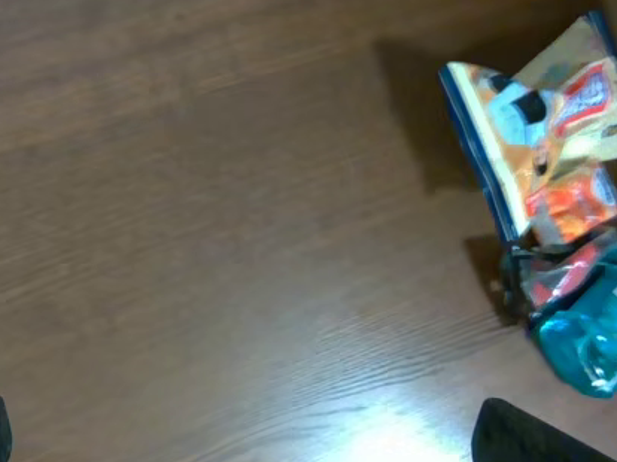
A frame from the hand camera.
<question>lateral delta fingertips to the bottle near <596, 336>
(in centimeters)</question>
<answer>Right: 29.0cm</answer>
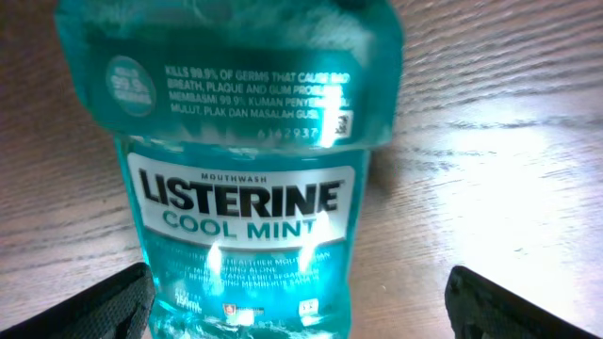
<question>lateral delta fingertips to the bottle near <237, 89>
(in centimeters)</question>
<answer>Left: 1.3cm</answer>
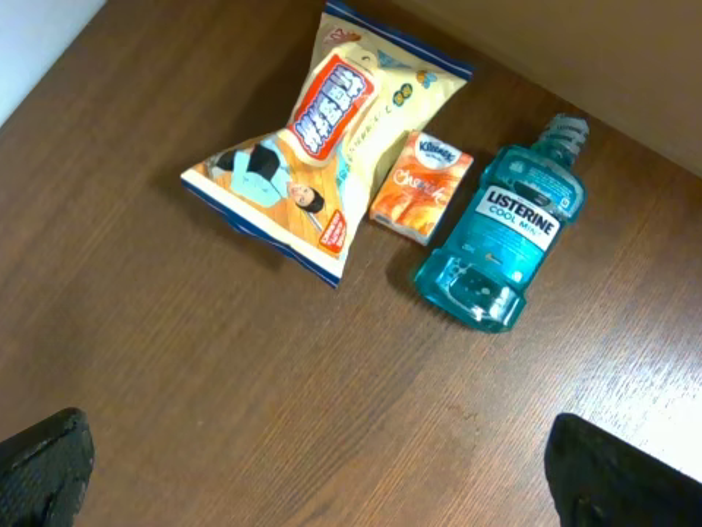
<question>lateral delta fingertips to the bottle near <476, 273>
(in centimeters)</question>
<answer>Right: 11.3cm</answer>
